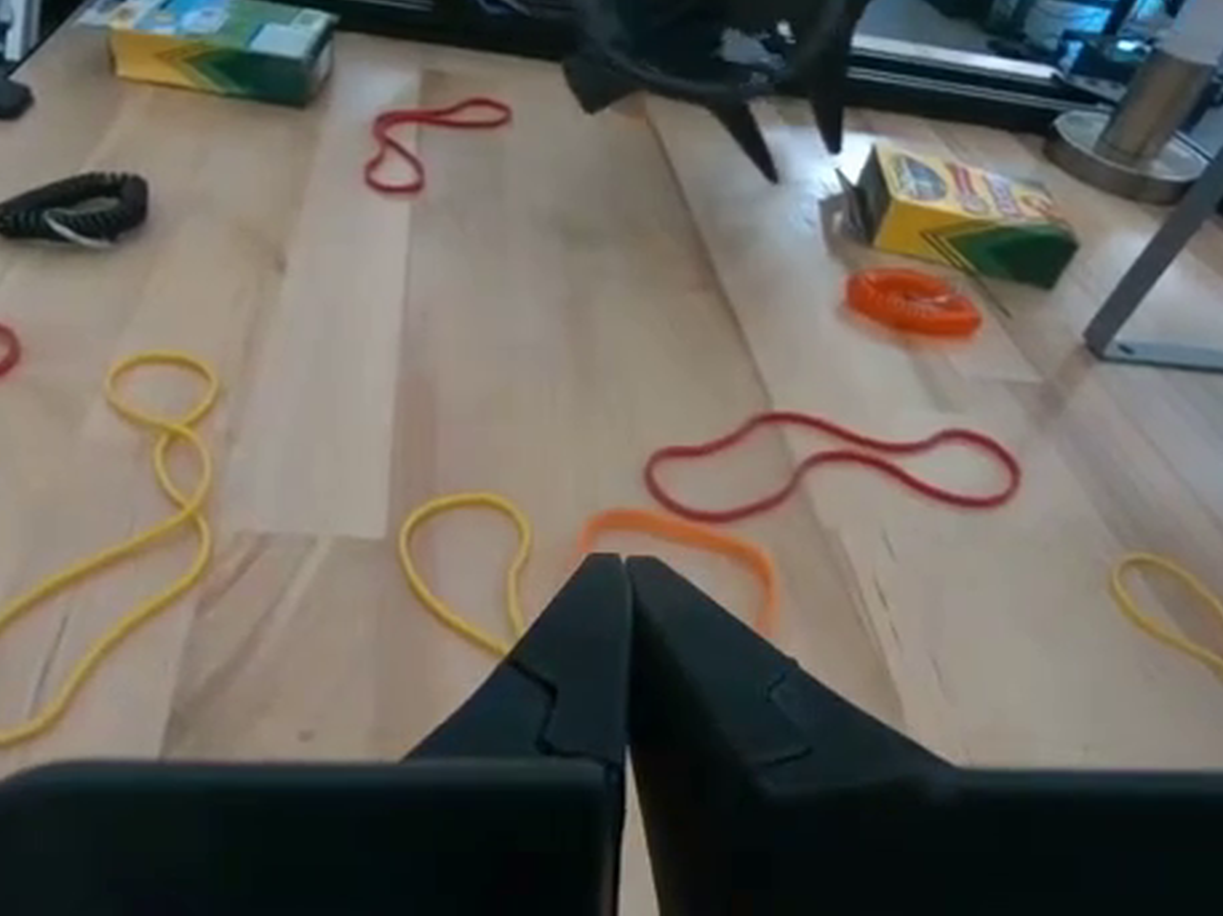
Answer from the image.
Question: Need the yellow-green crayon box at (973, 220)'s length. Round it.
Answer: 0.11 metres.

